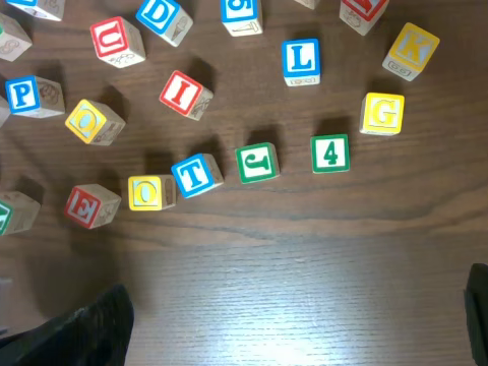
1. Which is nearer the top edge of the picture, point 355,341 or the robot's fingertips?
The robot's fingertips.
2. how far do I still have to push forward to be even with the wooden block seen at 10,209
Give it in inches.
Approximately 7.4 inches.
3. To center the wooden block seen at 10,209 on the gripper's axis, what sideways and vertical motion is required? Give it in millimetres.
256 millimetres left and 77 millimetres down.
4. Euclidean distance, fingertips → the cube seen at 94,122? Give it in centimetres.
Approximately 27.2 centimetres.
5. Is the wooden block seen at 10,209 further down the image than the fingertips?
No.
